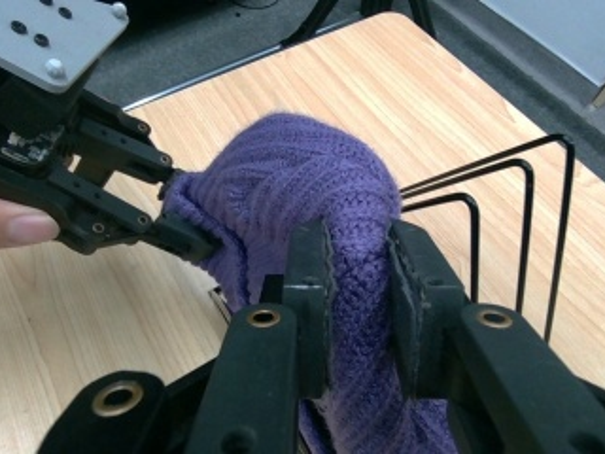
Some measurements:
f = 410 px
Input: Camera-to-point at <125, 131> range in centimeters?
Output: 23.0 cm
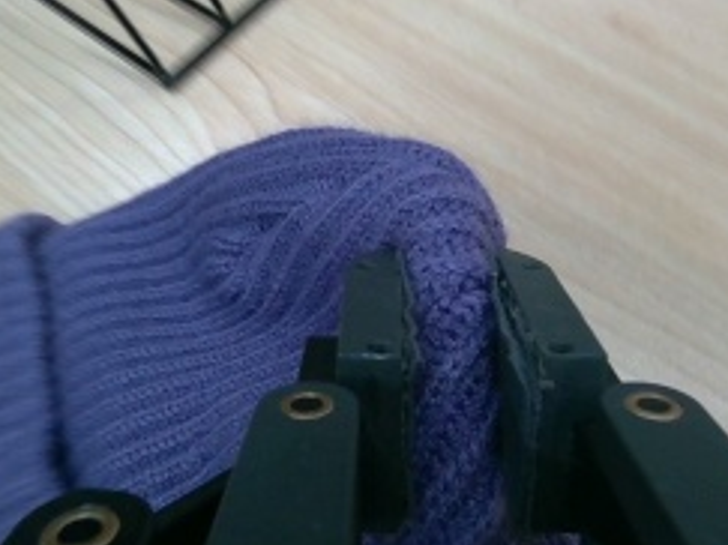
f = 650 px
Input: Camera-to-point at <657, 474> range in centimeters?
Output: 5.8 cm
